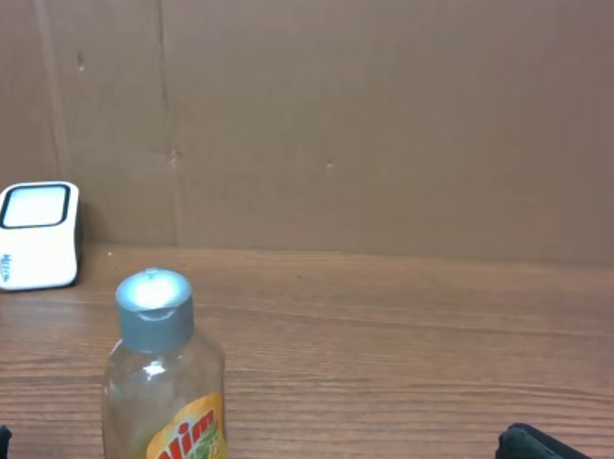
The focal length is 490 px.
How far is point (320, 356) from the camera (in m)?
0.42
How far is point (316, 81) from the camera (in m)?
0.54
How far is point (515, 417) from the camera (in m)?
0.36
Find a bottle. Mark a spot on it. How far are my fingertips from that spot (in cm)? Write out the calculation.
Where the fingertips would meet: pixel (263, 446), depth: about 9.5 cm
Bottle: pixel (164, 411), depth: about 20.6 cm
Ahead = object depth - fingertip depth = 20.6 - 9.5 = 11.1 cm
Right of the fingertips: about -4.2 cm
Down from the fingertips: about 2.6 cm
Straight-line distance = sqrt(ahead^2 + right^2 + down^2) = sqrt(11.1^2 + (-4.2)^2 + 2.6^2) = 12.1 cm
